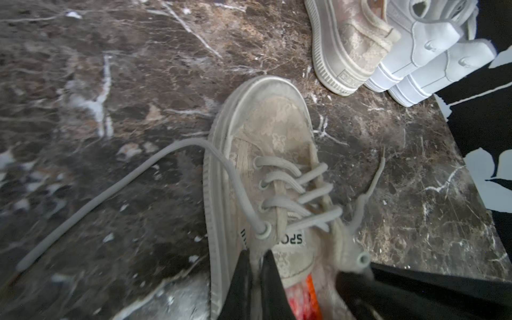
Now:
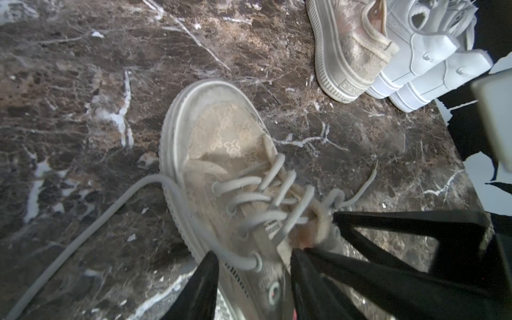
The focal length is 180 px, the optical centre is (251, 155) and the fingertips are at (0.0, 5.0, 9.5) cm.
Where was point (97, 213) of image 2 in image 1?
[68, 210]
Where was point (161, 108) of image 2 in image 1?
[144, 96]
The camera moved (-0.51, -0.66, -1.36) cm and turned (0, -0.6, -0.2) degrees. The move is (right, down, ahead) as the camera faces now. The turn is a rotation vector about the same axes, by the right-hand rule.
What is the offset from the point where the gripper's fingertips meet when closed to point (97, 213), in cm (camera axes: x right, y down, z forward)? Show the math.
Match in image 1: (68, 210)
Lens distortion: small
With the camera's turn undone = (68, 210) rotated by (0, 0.6, 0.2) degrees = (72, 209)
Shift in x = 72 - 97 = -25 px
Pixels from centre = 72 - 251 = -179 px
Depth = (focal length * move right - pixels from centre * move ahead) / shift = (180 * (-0.51) - (-179) * (-1.36)) / (-25) = (-91.8 - 243.44) / (-25) = -335.24 / (-25) = 13.4 cm
Right of the camera ~ -11.5 cm
Down from the camera ~ 4.1 cm
From the fingertips = (right, down, depth) - fingertips = (-11.5, 4.1, 13.4) - (0.0, 5.0, 9.5) = (-11.5, -0.9, 3.9) cm
Is that point where the fingertips would close? no
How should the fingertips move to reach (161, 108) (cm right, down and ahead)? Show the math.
Match in image 1: (144, 96)
Lens distortion: small
With the camera's turn undone = (144, 96) rotated by (0, 0.6, 0.2) degrees = (147, 96)
Shift in x = 147 - 161 = -14 px
Pixels from centre = 147 - 251 = -104 px
Depth = (focal length * move right - pixels from centre * move ahead) / shift = (180 * (-0.51) - (-104) * (-1.36)) / (-14) = (-91.8 - 141.44) / (-14) = -233.24 / (-14) = 16.7 cm
Right of the camera ~ -8.3 cm
Down from the camera ~ -4.0 cm
From the fingertips = (right, down, depth) - fingertips = (-8.3, -4.0, 16.7) - (0.0, 5.0, 9.5) = (-8.3, -9.0, 7.2) cm
Is that point where the fingertips would close? no
